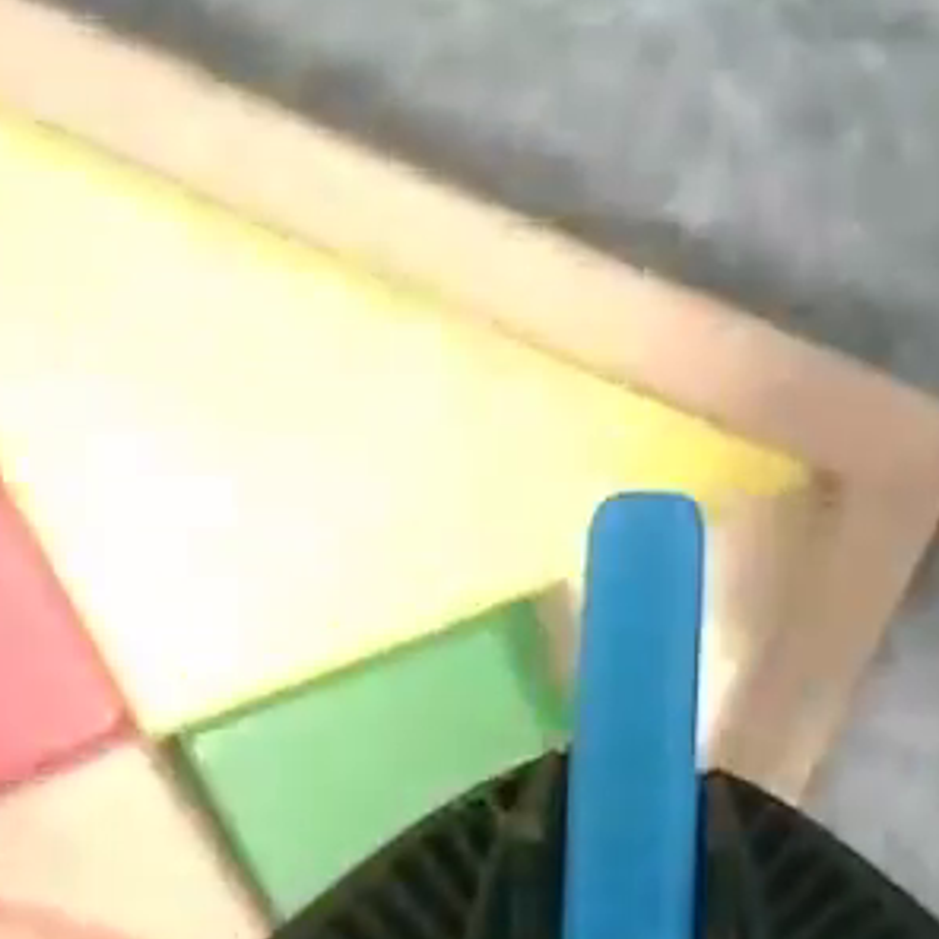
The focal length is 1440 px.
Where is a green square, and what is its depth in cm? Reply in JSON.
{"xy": [325, 769], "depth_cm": 14.1}
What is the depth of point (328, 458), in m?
0.131
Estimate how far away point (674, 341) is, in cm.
12.9
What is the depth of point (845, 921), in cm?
10.5
